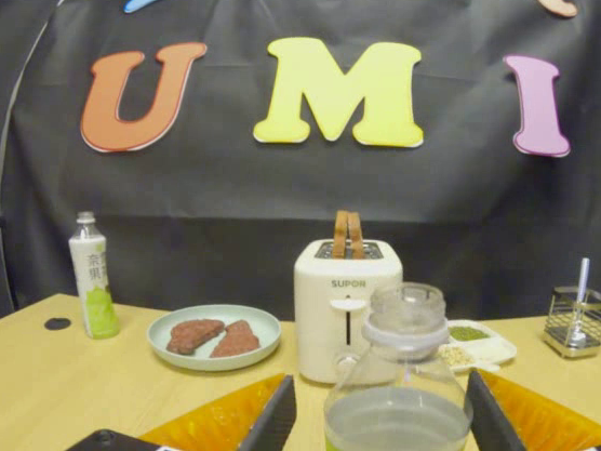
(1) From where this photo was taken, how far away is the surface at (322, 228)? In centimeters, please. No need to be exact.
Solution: 64 centimeters
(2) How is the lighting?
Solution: Bright and even
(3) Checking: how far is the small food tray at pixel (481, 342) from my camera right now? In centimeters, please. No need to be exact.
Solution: 43 centimeters
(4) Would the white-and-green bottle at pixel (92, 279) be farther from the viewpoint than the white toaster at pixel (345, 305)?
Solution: Yes
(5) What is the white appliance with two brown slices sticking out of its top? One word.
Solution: Toaster
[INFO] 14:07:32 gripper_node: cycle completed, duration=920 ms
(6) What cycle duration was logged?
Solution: 920 ms
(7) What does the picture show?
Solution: A robot gripper holds an open clear bottle over a wooden table set with kitchen items, in front of a black backdrop with colourful letters.
